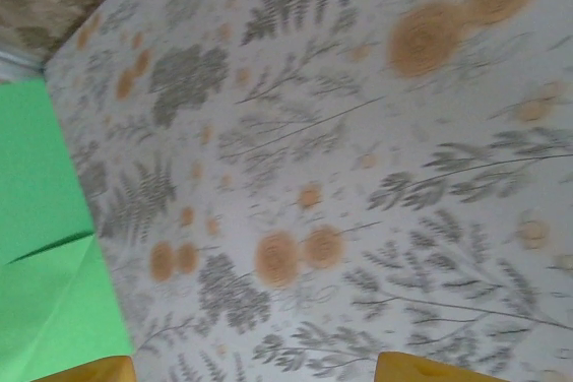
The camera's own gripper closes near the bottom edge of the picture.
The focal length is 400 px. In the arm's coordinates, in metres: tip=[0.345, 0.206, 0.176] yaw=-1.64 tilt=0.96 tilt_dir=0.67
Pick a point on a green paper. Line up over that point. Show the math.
Green paper: at (57, 295)
Going straight down, the gripper lands at: (467, 334)
Error right in the picture ≈ -0.195 m
Error up in the picture ≈ 0.027 m
Picture right, in the arm's axes = (cos(yaw), sin(yaw)) = (cos(-1.64), sin(-1.64)) = (-0.069, -0.998)
Picture up, in the arm's axes = (-sin(yaw), cos(yaw)) = (0.998, -0.069)
Move = error right × picture right + error up × picture up = -0.195 × (-0.069, -0.998) + 0.027 × (0.998, -0.069) = (0.040, 0.193) m
New position = tip + move = (0.345, 0.206) + (0.040, 0.193) = (0.385, 0.399) m
Length of the move = √(0.040² + 0.193²) = 0.197 m
Lined up to begin with (within 0.02 m)? 0.197 ≥ 0.02, so no
